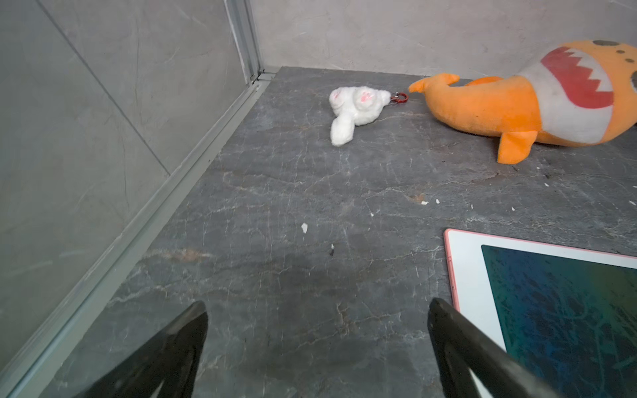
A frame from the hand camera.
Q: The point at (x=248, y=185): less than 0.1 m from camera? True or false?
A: False.
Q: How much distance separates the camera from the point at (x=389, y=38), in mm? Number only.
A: 400
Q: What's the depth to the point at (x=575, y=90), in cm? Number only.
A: 22.1
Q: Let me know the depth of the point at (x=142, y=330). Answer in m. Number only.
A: 0.180
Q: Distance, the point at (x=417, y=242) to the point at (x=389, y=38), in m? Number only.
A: 0.360
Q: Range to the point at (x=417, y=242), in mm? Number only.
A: 210
